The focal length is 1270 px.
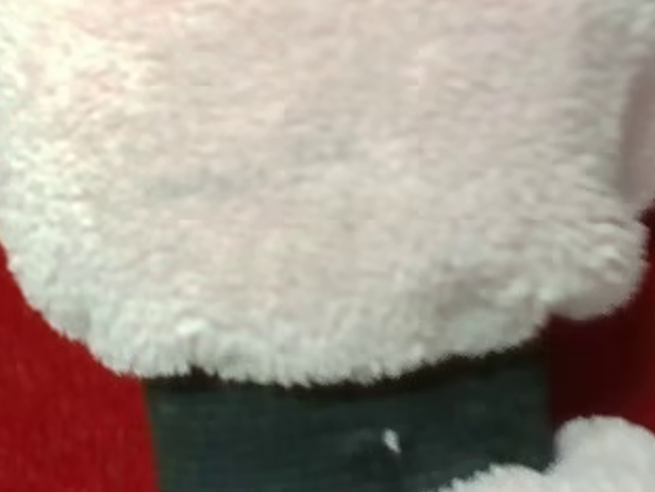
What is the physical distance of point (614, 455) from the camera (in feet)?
0.519

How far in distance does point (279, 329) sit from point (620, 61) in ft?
0.170

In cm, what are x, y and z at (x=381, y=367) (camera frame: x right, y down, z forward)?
(0.6, 1.4, 14.2)

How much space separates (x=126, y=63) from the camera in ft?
0.443

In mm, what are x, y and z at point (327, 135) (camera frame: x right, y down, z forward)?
(0, -12, 134)

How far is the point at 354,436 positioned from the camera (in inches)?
5.87

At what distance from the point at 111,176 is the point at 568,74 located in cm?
5.1

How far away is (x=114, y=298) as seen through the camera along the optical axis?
0.464 feet

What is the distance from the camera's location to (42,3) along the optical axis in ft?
0.454

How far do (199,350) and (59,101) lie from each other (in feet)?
0.102

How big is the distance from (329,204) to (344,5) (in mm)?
21

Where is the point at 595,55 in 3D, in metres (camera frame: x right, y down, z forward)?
(0.030, -0.021, 0.146)

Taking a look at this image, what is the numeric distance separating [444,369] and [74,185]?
0.049 metres

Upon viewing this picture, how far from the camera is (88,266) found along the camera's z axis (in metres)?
0.141

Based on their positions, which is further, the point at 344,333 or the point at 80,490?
the point at 80,490

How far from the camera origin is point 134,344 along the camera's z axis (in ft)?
0.468

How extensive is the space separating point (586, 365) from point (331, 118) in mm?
97

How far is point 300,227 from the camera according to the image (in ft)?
0.443

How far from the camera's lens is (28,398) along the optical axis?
0.211m

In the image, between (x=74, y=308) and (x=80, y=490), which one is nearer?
(x=74, y=308)

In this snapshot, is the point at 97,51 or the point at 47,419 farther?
the point at 47,419
